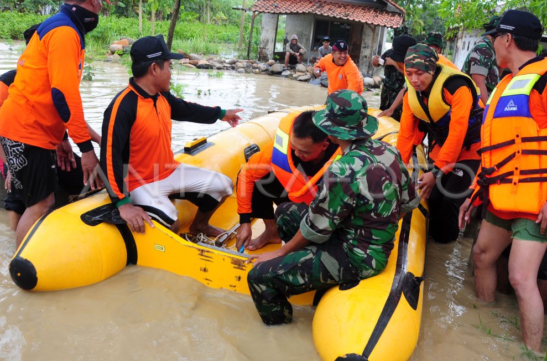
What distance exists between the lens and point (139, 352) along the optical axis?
235 cm

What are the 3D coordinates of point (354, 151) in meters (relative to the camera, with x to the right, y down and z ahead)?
(0.40, -0.14, 2.30)

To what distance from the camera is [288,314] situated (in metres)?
2.65

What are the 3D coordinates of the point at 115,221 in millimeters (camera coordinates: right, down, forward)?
(-1019, 262, 3000)

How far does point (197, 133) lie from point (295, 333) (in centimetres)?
497

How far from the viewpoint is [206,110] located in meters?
3.76

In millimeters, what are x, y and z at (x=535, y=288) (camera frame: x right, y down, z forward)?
(1417, 581, 2498)

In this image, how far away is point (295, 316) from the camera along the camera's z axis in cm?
277

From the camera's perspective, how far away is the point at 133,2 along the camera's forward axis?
2561 cm

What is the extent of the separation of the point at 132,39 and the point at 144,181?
1619 cm

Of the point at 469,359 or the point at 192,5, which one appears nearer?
the point at 469,359

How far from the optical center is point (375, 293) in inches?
93.2

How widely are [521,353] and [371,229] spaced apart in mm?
1102

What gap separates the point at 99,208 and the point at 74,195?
2.77ft

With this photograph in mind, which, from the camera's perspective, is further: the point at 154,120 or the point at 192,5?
the point at 192,5

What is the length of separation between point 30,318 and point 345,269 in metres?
1.74

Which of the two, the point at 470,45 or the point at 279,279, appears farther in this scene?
the point at 470,45

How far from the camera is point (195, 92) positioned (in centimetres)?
1074

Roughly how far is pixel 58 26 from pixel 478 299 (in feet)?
10.6

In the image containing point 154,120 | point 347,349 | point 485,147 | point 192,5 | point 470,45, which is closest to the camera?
point 347,349

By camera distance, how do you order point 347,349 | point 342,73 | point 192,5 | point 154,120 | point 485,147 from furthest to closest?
point 192,5 → point 342,73 → point 154,120 → point 485,147 → point 347,349

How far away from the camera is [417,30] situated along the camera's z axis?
66.6 feet

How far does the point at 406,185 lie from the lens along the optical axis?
8.06 feet
